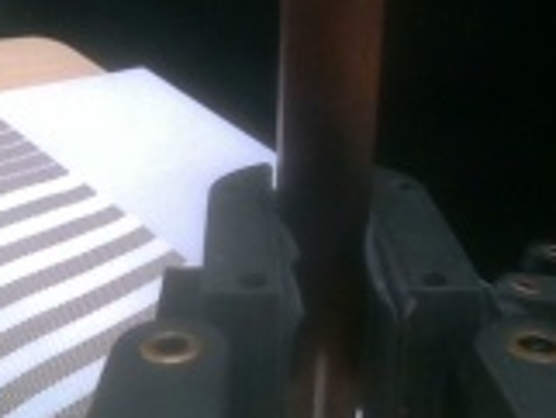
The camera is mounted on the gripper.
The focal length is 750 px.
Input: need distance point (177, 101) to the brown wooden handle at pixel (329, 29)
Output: 49.4 cm
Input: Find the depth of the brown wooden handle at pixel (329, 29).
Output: 7.8 cm
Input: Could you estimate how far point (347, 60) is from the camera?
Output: 7.9 cm
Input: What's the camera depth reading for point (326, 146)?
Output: 8.2 cm
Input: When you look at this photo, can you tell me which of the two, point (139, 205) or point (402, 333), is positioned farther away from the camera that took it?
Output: point (139, 205)
